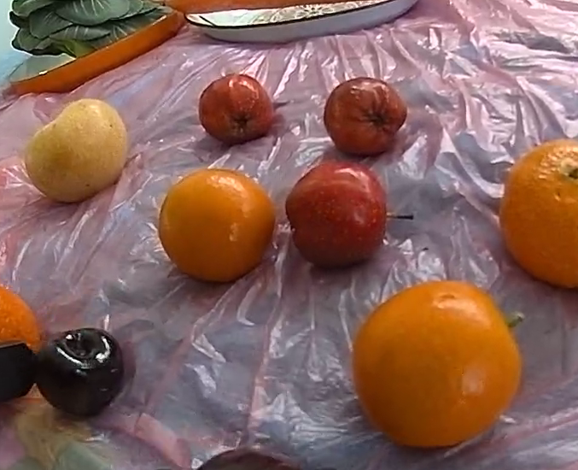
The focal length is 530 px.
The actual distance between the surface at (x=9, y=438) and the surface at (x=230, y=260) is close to 9 centimeters.
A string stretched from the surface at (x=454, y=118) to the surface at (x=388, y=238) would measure 7 centimeters.
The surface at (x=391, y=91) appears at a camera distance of 20 centimeters.
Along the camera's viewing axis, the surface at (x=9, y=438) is 14 centimeters out.
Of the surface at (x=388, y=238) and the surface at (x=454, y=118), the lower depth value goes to the surface at (x=388, y=238).
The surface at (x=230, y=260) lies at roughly 17 centimeters from the camera.
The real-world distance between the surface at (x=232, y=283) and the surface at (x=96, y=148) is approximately 11 centimeters.
